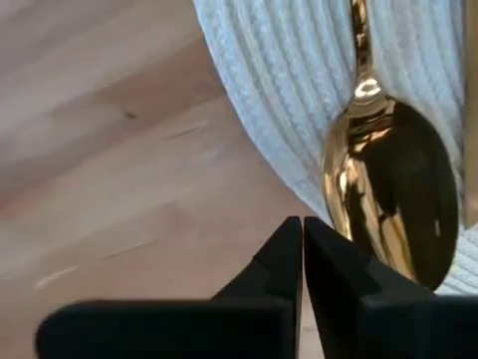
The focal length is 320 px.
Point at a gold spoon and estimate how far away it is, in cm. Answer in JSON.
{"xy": [389, 194], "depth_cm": 11.4}
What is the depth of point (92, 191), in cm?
11.4
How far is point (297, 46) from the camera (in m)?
0.096
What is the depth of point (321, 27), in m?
0.095
